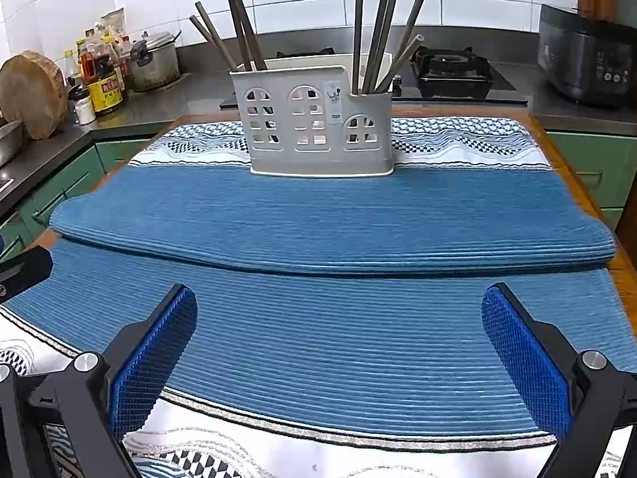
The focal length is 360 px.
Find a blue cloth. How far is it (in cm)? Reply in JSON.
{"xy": [416, 221], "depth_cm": 35.9}
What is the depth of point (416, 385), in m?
0.22
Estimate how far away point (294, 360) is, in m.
0.24
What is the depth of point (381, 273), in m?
0.31
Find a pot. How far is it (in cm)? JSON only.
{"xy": [153, 67], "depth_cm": 108.2}
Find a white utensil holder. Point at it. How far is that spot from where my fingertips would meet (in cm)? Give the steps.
Where the fingertips would meet: at (339, 285), depth ≈ 12.9 cm
White utensil holder: at (304, 125), depth ≈ 42.2 cm
Ahead = object depth - fingertip depth = 42.2 - 12.9 = 29.3 cm
Right of the fingertips ≈ -4.0 cm
Down from the fingertips ≈ -11.2 cm
Distance = √(ahead² + right² + down²) = √(29.3² + (-4.0)² + (-11.2)²) = 31.6 cm
